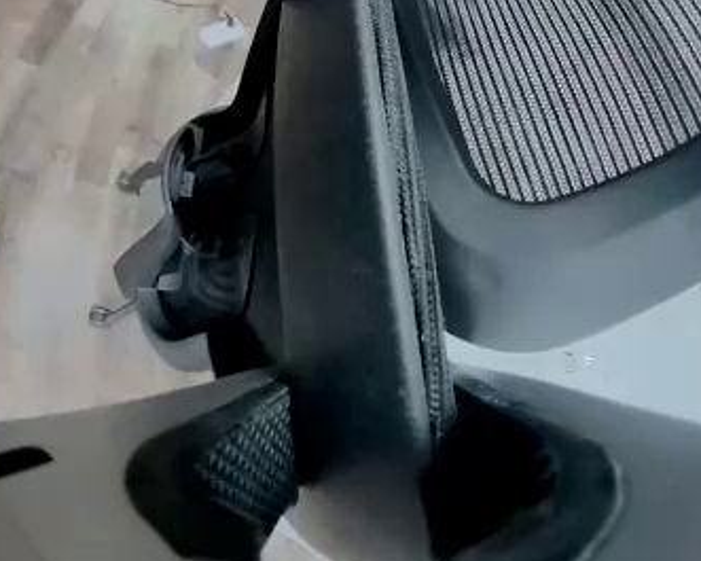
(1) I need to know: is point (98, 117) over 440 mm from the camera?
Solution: Yes.
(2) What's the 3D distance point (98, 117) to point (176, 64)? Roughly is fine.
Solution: Estimated: 366 mm.
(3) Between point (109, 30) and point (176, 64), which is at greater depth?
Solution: My answer is point (176, 64).
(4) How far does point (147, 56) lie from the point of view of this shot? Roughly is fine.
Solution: Close to 838 mm.
